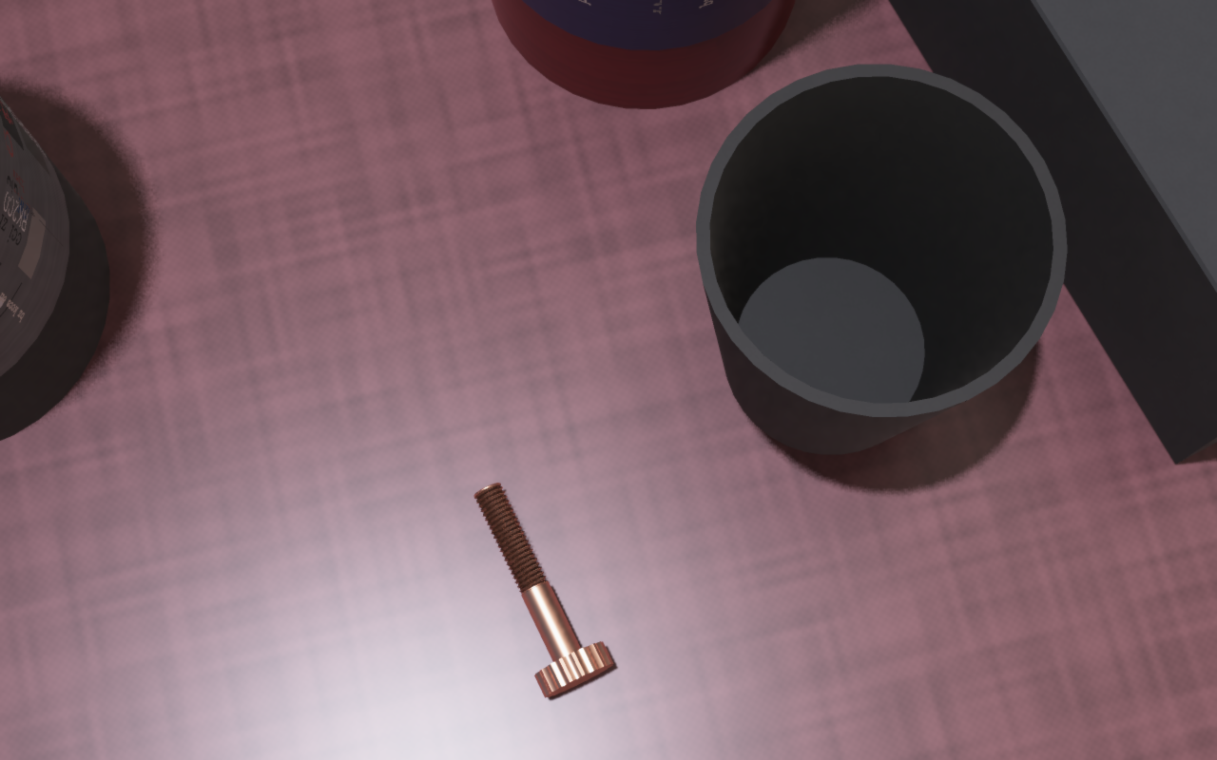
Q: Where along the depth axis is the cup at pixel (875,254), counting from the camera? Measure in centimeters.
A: 49.7 centimetres
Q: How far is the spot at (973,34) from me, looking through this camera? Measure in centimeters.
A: 48.2 centimetres
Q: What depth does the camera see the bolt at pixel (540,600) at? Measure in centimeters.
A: 47.3 centimetres
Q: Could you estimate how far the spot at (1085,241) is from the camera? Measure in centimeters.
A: 47.9 centimetres
